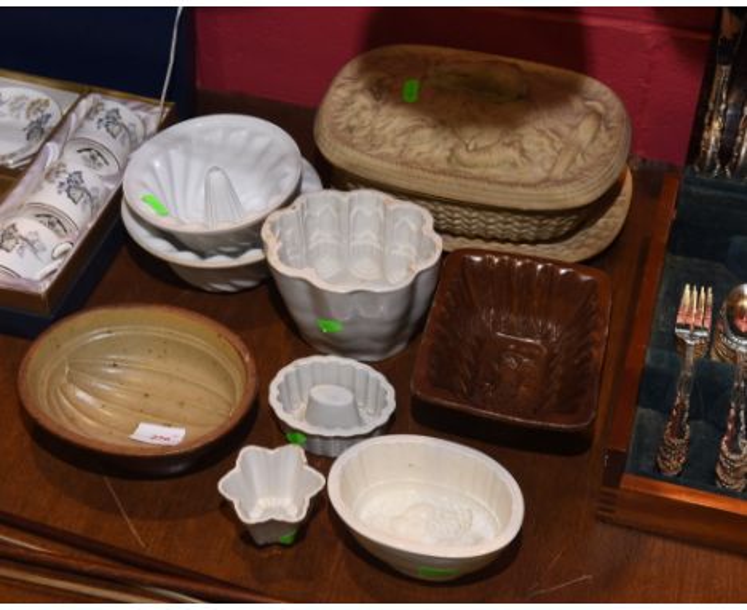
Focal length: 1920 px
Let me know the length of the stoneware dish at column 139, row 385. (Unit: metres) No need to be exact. 0.2
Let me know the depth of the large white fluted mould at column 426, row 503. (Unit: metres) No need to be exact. 1.4
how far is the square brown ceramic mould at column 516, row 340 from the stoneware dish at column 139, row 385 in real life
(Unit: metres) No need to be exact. 0.3
